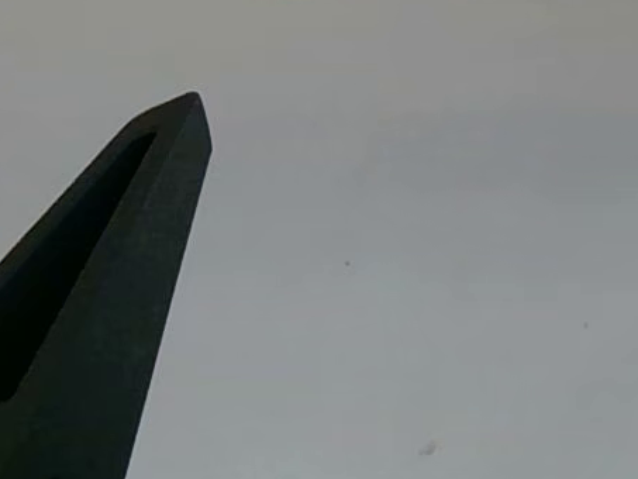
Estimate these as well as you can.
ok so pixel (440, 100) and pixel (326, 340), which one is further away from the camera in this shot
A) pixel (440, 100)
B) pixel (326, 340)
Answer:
A)
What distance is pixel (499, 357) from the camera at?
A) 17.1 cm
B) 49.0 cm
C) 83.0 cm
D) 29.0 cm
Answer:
D)
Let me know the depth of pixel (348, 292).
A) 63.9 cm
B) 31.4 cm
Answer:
B)
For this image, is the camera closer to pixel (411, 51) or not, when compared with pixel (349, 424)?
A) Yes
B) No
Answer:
B)
